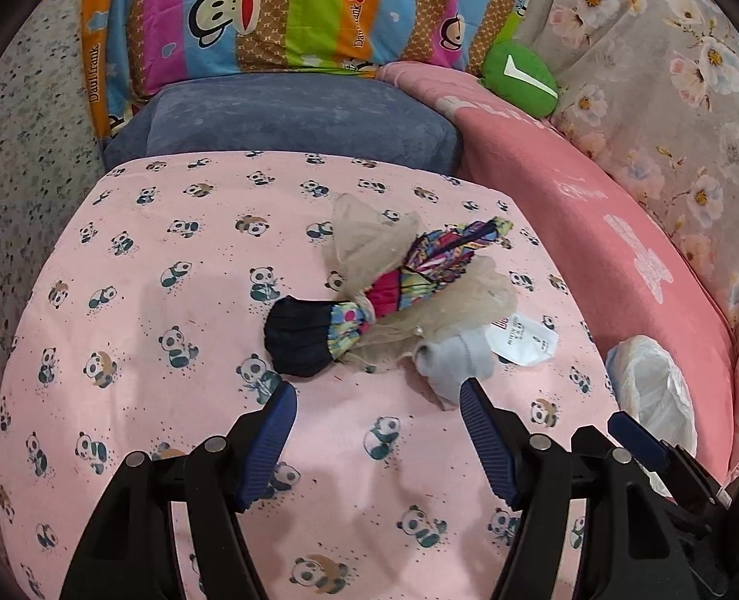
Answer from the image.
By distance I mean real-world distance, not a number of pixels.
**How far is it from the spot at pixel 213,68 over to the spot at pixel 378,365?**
842 millimetres.

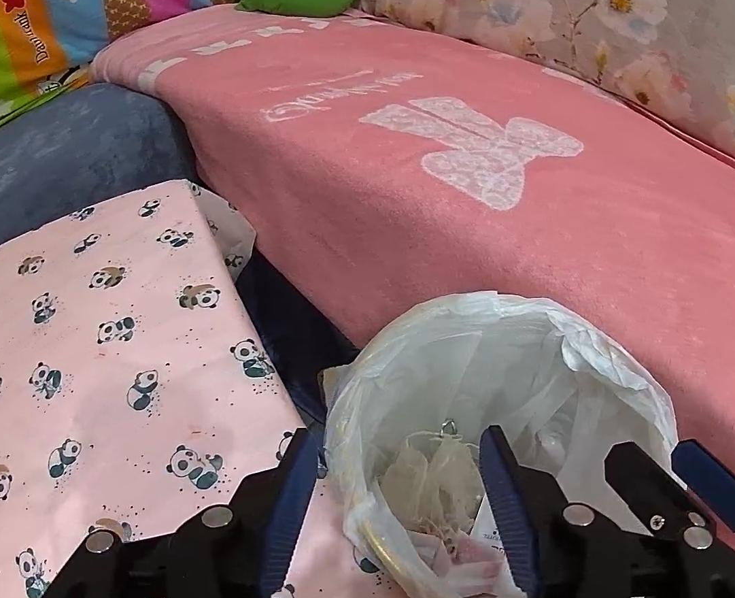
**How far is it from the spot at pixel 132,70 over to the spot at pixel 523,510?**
940 millimetres.

